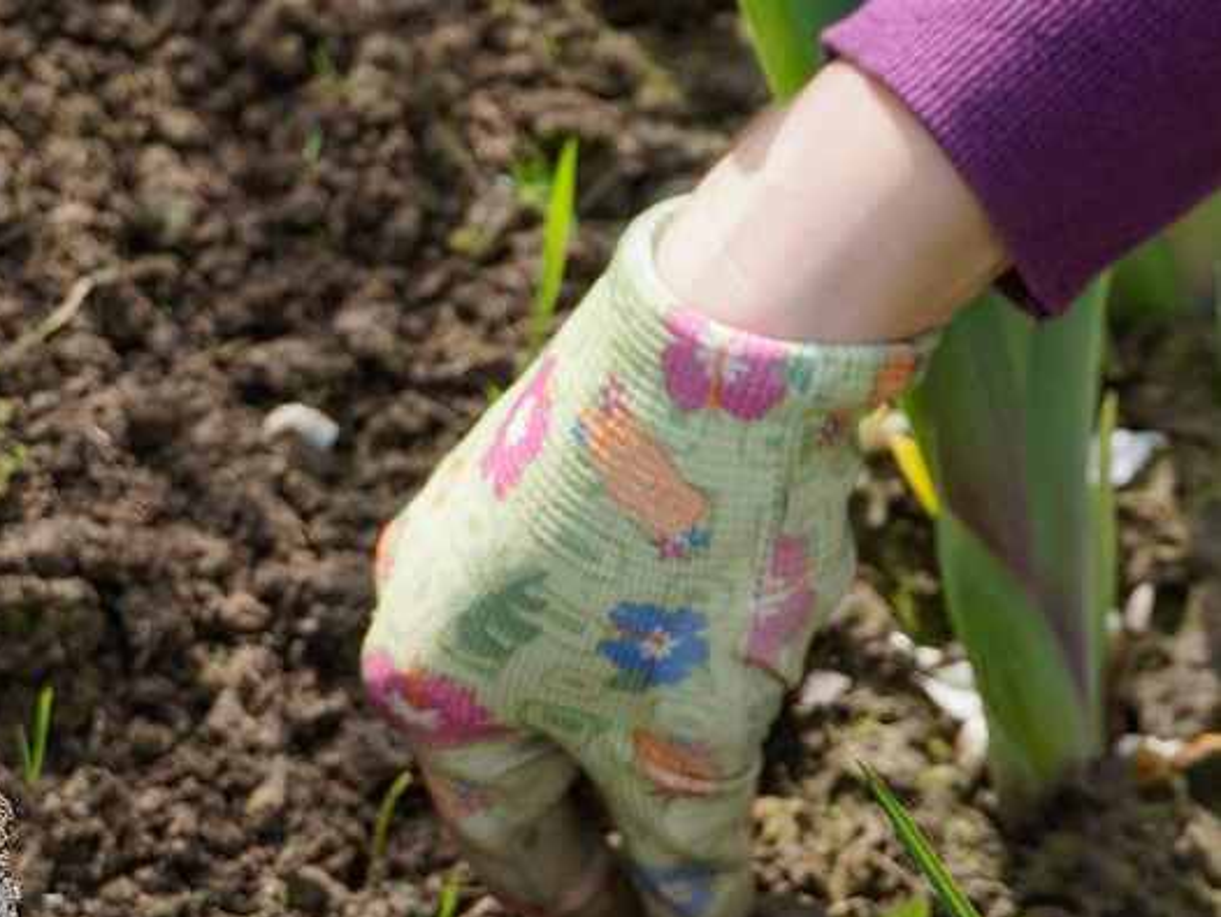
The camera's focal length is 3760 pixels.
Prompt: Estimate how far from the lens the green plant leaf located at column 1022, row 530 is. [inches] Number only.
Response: 36.6

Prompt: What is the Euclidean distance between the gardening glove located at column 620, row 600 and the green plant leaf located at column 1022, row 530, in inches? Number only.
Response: 4.8

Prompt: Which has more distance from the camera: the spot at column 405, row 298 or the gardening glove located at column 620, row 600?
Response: spot at column 405, row 298

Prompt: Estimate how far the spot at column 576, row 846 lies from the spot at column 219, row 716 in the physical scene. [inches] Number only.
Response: 4.2

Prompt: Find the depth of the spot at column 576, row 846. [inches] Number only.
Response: 37.3

